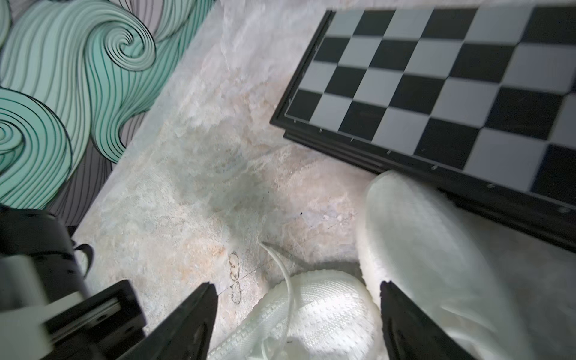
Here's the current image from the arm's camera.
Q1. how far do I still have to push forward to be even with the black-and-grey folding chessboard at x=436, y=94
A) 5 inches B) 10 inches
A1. A) 5 inches

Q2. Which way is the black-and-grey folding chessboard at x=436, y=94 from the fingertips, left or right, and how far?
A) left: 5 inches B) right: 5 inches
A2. B) right: 5 inches

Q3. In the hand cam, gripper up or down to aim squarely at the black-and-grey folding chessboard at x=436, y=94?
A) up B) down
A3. A) up

